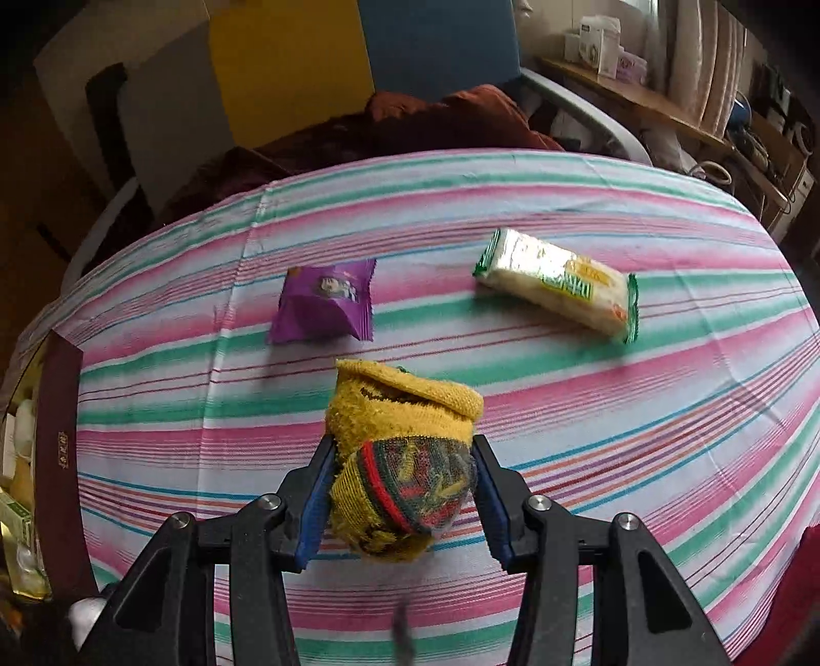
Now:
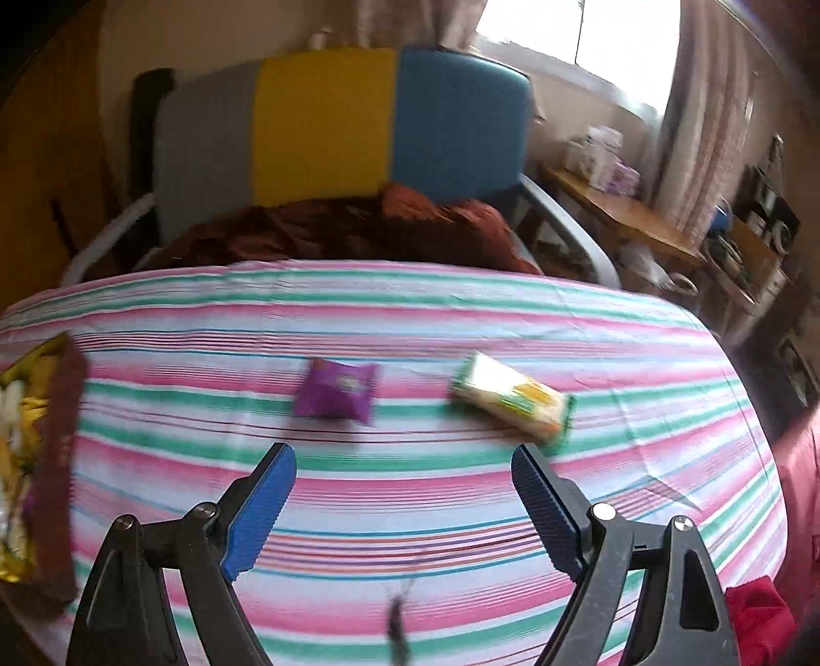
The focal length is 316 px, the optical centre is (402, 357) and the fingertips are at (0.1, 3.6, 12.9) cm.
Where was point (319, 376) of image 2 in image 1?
[298, 286]
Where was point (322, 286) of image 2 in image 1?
[303, 196]
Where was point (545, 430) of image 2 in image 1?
[607, 319]
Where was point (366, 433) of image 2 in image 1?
[368, 350]
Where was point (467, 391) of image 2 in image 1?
[497, 277]
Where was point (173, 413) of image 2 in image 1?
[154, 378]
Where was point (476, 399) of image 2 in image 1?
[511, 286]
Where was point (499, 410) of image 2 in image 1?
[544, 297]
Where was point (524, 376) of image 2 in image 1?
[569, 252]
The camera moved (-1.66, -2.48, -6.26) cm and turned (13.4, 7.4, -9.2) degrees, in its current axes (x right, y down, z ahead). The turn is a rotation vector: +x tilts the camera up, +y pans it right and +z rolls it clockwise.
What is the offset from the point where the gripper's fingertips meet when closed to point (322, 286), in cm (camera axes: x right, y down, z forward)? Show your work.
In image 1: (303, 196)
Lens distortion: too large to triangulate
Estimated depth ≈ 33.5 cm
Right of the camera ≈ -8.9 cm
Down from the camera ≈ -7.8 cm
Offset = (right, down, depth) − fingertips = (-8.9, -7.8, 33.5) − (0.1, 3.6, 12.9) = (-9.0, -11.4, 20.6) cm
If I closed now, would that point be between the fingertips? no
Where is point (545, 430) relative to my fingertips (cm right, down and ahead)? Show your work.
In image 1: (607, 319)
Lens distortion: too large to triangulate
Estimated depth ≈ 23.1 cm
Right of the camera ≈ 11.4 cm
Down from the camera ≈ 5.9 cm
Offset = (right, down, depth) − fingertips = (11.4, 5.9, 23.1) − (0.1, 3.6, 12.9) = (11.3, 2.3, 10.2) cm
If I closed now, would that point be between the fingertips? no
